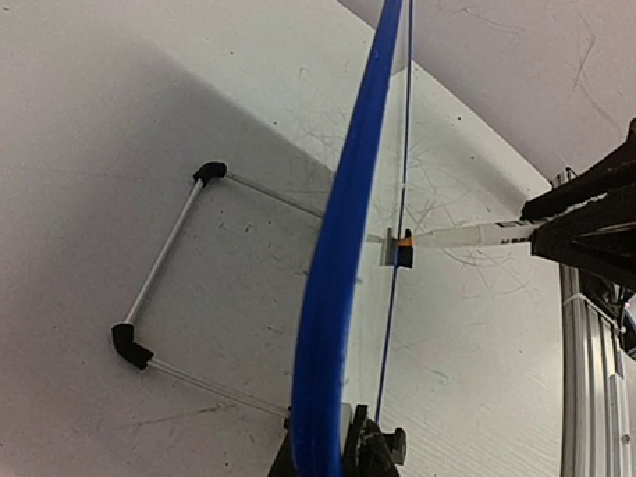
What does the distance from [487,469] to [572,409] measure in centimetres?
14.6

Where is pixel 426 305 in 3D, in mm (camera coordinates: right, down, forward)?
(86, 54, 368)

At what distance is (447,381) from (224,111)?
0.899 feet

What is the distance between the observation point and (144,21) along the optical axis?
384 mm

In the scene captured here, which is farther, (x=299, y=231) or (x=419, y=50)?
(x=419, y=50)

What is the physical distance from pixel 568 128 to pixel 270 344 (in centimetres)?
62.0

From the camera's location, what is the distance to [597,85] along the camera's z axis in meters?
0.609

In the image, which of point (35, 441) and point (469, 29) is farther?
point (469, 29)

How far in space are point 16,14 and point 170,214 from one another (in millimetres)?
226

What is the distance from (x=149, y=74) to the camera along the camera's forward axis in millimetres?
350

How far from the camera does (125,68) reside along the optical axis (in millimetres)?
338

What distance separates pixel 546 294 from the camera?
1.585 feet

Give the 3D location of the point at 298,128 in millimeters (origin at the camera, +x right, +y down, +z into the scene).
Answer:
(-18, -97, 411)

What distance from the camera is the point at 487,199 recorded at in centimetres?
53.2

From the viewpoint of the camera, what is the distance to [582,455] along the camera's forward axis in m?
0.347

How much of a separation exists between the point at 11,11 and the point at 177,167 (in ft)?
0.672

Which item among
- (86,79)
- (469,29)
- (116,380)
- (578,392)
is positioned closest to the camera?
(116,380)

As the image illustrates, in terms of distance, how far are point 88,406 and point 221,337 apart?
0.086m

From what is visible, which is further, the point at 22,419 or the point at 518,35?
the point at 518,35

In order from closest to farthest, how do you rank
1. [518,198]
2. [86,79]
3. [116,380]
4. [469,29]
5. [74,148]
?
[116,380], [74,148], [86,79], [518,198], [469,29]

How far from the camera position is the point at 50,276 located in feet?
0.737

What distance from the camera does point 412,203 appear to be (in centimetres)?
44.1

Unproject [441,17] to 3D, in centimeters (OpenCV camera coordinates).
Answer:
(18.6, -33.1, 64.2)
